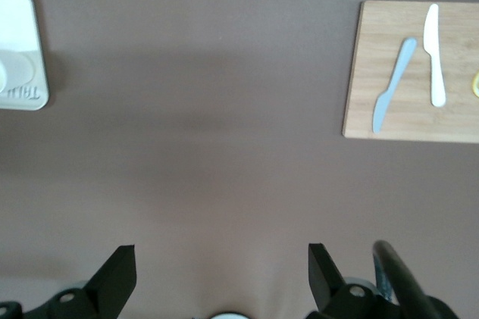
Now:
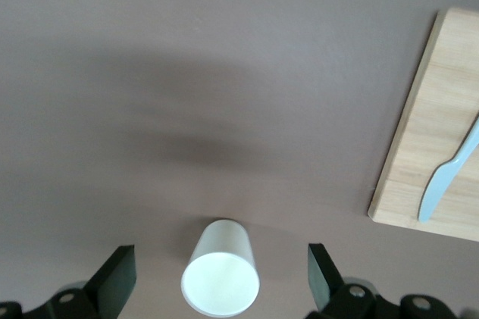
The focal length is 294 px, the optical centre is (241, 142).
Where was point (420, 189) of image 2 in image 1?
[370, 112]
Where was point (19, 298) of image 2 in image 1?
[138, 218]
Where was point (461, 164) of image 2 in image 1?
[393, 92]
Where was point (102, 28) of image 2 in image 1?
[167, 47]
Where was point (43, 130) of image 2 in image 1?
[141, 112]
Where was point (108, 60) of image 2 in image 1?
[172, 65]
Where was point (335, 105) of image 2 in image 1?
[309, 69]
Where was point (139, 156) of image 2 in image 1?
[197, 119]
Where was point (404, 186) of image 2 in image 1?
[360, 111]
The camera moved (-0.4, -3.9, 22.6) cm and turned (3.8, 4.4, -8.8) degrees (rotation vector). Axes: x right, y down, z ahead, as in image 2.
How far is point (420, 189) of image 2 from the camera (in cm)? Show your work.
Match in image 1: (370, 112)
Lens distortion: small
With the camera's turn undone = (370, 112) rotated by (-3.8, -4.4, 8.8) degrees = (345, 150)
Parallax in x = 345 - 420 = -75 px
Pixels from centre = 345 - 241 = 104 px
Depth = (focal length * move right - pixels from centre * move ahead) / parallax = (294 * (-0.4) - 104 * 22.6) / (-75) = (-117.6 - 2350.4) / (-75) = -2468 / (-75) = 32.9 cm
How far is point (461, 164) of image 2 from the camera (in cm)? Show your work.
Match in image 1: (393, 92)
Lens distortion: small
With the camera's turn undone = (393, 92) rotated by (-3.8, -4.4, 8.8) degrees = (369, 134)
Parallax in x = 369 - 461 = -92 px
Pixels from centre = 369 - 241 = 128 px
Depth = (focal length * move right - pixels from centre * move ahead) / parallax = (294 * (-0.4) - 128 * 22.6) / (-92) = (-117.6 - 2892.8) / (-92) = -3010.4 / (-92) = 32.7 cm
